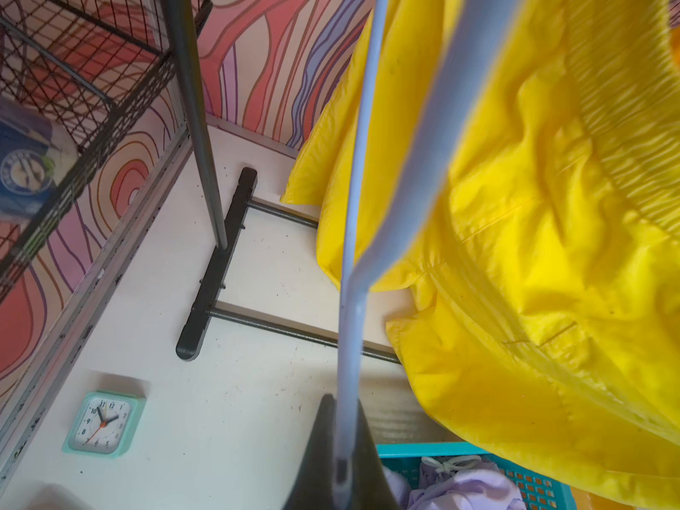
> how far point (159, 281) from point (210, 379)
Measure in centimetres.
15.8
> Calculate the distance from point (512, 190) to point (602, 126). Measure in centimetres.
6.0
> Tell me which of point (504, 428) and point (210, 379) is more distant from the lens.
point (210, 379)
> 60 cm — is point (159, 281) closer than that to the camera? (Y/N)
Y
> ok so point (602, 126) and point (36, 416), which one is further away from the camera in this shot
point (36, 416)
> Tell me the distance from the camera to point (492, 426). Measure in centimetres.
34.2
> Point (492, 426) and point (36, 416): distance? Measure in centimetres.
55.7
